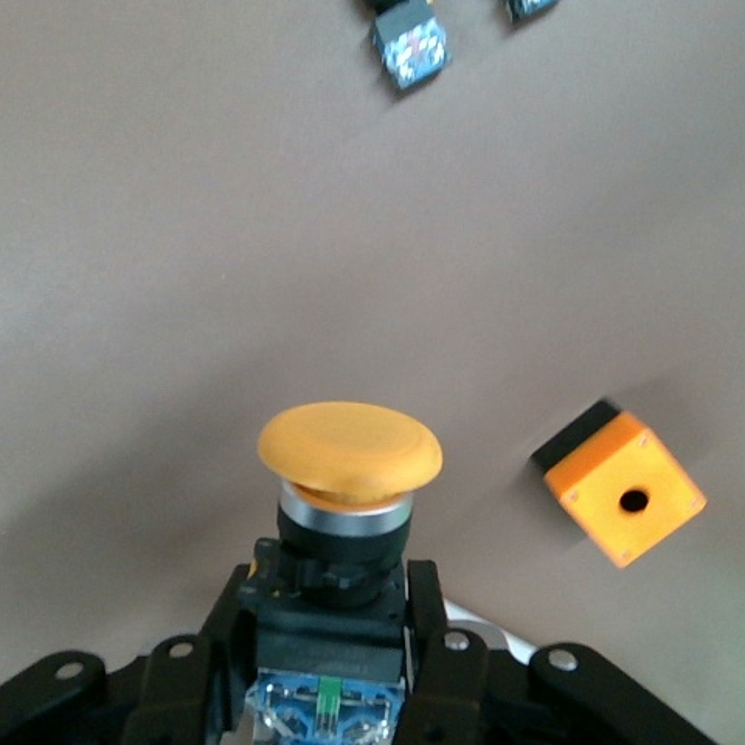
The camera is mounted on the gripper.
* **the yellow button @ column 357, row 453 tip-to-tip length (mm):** 38
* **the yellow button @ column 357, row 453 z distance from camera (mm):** 120
